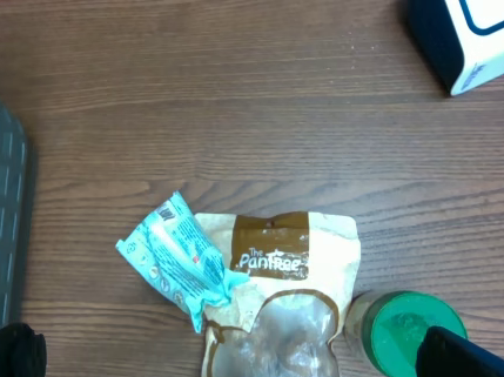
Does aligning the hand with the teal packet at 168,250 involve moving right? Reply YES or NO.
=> NO
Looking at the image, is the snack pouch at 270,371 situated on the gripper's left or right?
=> Right
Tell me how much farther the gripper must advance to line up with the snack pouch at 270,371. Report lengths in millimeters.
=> 152 millimeters
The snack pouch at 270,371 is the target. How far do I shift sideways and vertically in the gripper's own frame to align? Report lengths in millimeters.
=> Right: 41 millimeters / down: 183 millimeters
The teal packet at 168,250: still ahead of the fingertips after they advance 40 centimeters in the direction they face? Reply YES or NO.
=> NO
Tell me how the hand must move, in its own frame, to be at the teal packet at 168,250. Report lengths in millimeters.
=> Left: 45 millimeters / down: 105 millimeters / forward: 215 millimeters
